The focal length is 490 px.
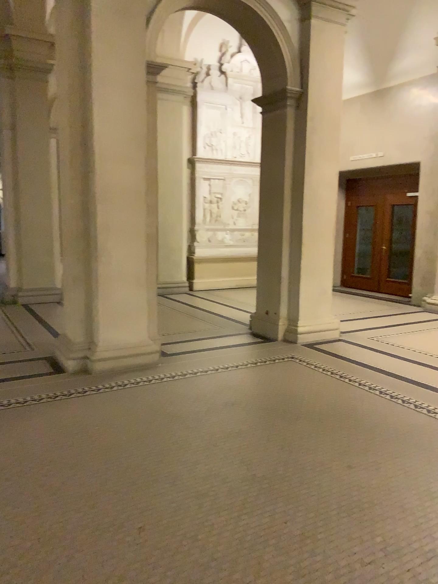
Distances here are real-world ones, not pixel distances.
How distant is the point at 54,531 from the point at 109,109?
3749 millimetres

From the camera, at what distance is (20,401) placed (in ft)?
13.4

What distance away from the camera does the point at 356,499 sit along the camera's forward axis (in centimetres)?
271

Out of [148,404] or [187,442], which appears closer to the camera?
[187,442]

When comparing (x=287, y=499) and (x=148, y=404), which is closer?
(x=287, y=499)

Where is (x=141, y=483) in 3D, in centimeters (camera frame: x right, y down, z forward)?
(-45, 115, 283)

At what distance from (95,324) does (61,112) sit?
6.97 feet

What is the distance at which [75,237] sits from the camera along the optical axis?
4.94 m

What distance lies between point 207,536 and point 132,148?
3665mm

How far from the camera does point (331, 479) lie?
2.92 metres

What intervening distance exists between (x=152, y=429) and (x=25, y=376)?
173 cm

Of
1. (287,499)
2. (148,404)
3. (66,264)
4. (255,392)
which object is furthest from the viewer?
(66,264)

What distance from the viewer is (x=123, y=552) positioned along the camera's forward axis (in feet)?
7.33

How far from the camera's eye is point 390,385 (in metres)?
4.54

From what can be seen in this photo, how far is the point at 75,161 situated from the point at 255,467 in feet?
11.2

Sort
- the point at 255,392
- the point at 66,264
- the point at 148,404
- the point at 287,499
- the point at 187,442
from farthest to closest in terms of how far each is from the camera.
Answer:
the point at 66,264, the point at 255,392, the point at 148,404, the point at 187,442, the point at 287,499

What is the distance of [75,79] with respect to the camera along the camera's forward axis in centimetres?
473

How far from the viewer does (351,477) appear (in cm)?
295

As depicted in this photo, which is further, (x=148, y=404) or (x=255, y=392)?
(x=255, y=392)

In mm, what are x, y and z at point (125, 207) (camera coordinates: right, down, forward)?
(-932, -785, 4887)

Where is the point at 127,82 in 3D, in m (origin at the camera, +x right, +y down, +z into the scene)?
(-0.89, -2.00, 4.77)

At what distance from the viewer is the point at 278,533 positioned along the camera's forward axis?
2.40 meters

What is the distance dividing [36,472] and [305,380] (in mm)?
2641
